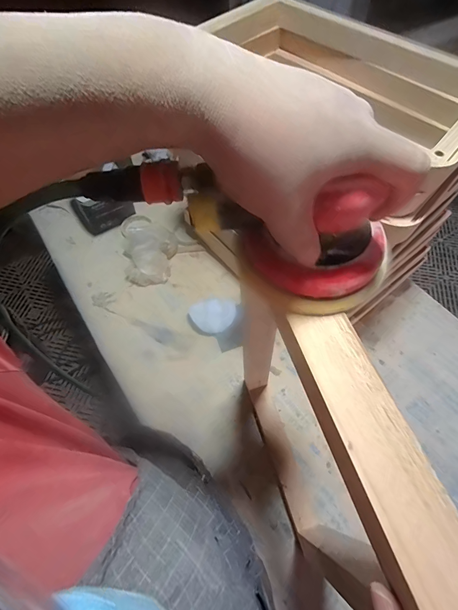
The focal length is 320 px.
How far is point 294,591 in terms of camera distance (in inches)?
20.72

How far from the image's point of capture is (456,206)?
7.057 ft

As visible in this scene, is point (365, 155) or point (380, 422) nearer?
point (365, 155)

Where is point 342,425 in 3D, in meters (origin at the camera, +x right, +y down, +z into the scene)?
(0.067, 0.071, 0.188)

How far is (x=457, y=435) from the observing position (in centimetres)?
65.0

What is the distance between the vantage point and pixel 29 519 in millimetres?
175

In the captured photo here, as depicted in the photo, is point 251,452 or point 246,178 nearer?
point 246,178

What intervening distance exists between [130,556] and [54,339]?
1.64 m

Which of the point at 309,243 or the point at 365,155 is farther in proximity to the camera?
the point at 309,243

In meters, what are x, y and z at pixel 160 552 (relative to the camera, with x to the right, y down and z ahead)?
(-0.048, 0.174, 0.226)

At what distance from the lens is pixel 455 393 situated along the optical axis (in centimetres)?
68.0

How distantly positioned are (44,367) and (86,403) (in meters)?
0.30

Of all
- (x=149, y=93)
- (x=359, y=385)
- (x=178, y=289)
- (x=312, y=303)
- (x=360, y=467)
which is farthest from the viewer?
(x=178, y=289)

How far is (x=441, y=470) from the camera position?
0.62 m

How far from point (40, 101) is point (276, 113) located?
97mm

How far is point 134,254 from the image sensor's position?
0.80 meters

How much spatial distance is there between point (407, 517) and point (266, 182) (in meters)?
0.18

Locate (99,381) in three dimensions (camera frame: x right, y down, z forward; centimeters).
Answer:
(-62.4, 36.9, 154.0)

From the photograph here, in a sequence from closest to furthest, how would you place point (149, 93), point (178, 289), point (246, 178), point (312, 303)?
point (149, 93), point (246, 178), point (312, 303), point (178, 289)

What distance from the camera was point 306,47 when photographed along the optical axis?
27.12 inches

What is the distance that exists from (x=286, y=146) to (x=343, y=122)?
0.105 ft

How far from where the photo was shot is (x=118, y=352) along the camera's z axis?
2.392 ft

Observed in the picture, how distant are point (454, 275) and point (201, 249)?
1640 mm
